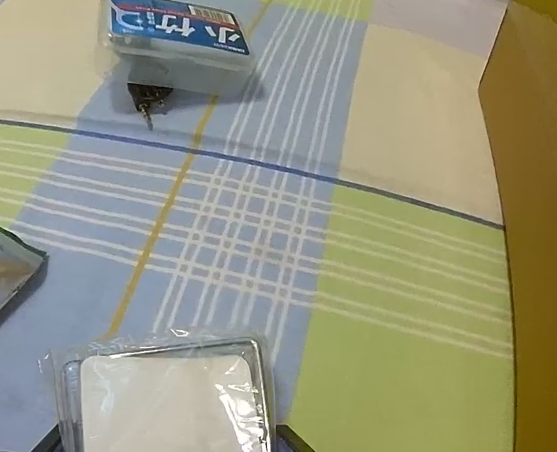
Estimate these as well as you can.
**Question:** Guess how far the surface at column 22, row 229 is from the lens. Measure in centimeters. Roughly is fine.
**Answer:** 22

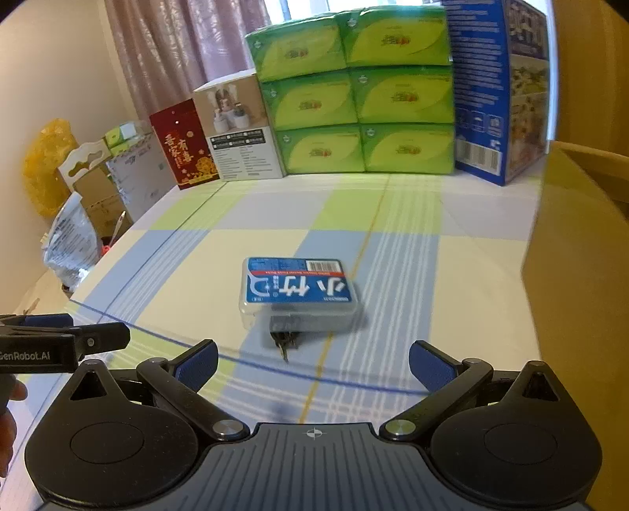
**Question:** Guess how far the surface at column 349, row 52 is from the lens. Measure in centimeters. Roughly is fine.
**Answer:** 29

